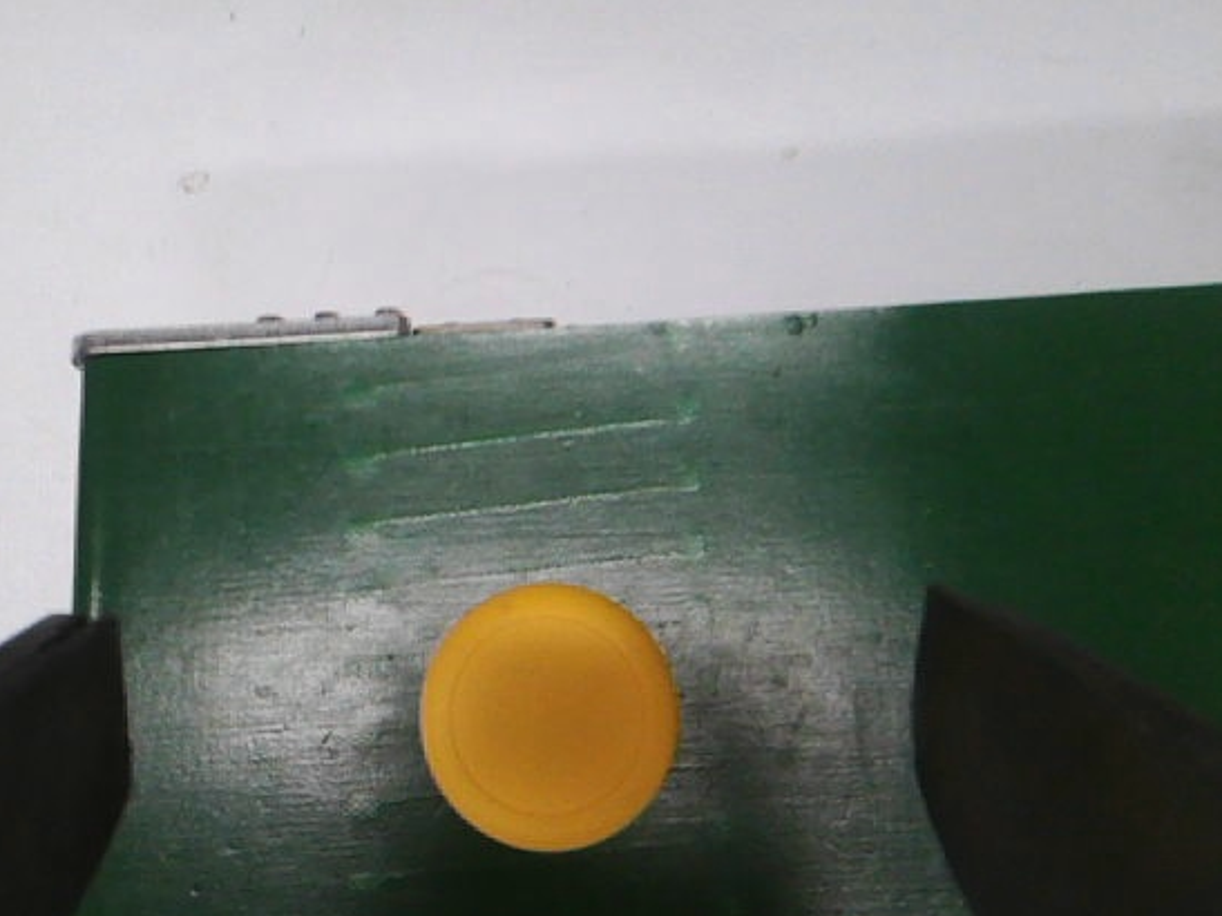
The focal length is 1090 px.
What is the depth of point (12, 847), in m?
0.080
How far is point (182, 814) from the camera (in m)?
0.228
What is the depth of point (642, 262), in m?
0.313
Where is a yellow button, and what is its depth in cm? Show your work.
Position in the image: (548, 695)
Edge pixels: (549, 584), (549, 850)
Apparent size = 850 - 584 = 266 px
Physical size ≈ 3.7 cm
Depth = focal length · physical size / apparent size = 1090 · 3.7 / 266 = 15.2 cm
